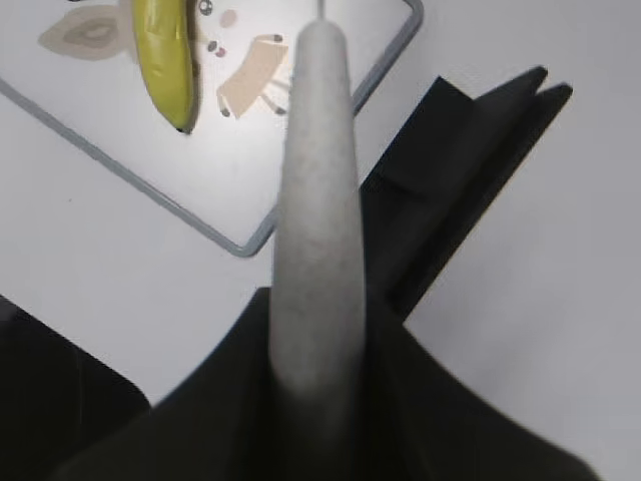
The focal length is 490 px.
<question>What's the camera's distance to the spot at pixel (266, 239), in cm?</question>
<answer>36.3 cm.</answer>
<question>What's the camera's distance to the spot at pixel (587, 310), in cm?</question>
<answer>36.1 cm.</answer>
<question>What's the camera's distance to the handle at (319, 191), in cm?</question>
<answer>10.1 cm.</answer>
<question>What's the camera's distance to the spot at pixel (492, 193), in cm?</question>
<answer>23.1 cm.</answer>
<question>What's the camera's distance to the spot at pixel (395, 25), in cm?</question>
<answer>33.6 cm.</answer>
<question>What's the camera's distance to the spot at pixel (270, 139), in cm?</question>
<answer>34.8 cm.</answer>
